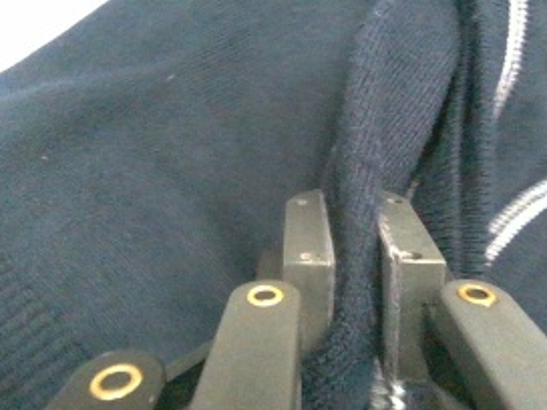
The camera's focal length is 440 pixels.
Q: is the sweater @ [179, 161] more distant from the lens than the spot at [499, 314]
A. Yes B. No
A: A.
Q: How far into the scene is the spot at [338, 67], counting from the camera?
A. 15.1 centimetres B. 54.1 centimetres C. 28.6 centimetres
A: A.
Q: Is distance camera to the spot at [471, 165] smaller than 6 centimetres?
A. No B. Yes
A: A.
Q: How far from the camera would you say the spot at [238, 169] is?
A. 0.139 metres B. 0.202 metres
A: A.
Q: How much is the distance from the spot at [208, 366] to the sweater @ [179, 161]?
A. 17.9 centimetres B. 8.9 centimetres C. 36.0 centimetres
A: B.
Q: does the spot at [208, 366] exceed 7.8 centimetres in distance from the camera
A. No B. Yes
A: A.
